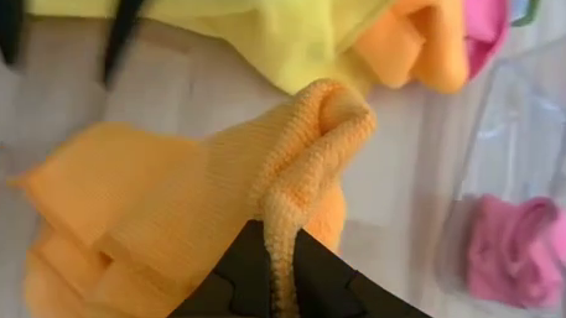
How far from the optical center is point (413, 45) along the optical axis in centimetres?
26.3

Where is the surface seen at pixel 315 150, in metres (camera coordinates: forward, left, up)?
(0.113, -0.009, 0.002)

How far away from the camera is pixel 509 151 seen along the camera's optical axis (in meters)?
0.413

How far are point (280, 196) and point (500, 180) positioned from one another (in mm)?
369

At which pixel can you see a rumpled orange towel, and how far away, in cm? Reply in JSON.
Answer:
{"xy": [218, 210], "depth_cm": 12.1}

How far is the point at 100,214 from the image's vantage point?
184 millimetres

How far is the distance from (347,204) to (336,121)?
0.198 metres

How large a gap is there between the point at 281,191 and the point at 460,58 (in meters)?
0.250

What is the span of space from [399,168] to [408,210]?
0.119 feet

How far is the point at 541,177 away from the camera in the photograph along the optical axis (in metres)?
0.437

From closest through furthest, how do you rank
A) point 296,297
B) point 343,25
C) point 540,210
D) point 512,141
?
point 296,297, point 343,25, point 540,210, point 512,141

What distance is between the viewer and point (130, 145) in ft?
0.647

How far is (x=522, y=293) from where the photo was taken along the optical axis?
0.337 m

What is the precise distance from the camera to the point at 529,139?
0.429 metres

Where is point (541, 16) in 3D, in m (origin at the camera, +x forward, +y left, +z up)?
(0.448, -0.268, 0.148)

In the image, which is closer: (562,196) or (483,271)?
(483,271)

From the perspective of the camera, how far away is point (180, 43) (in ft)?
0.831

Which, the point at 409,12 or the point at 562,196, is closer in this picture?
the point at 409,12
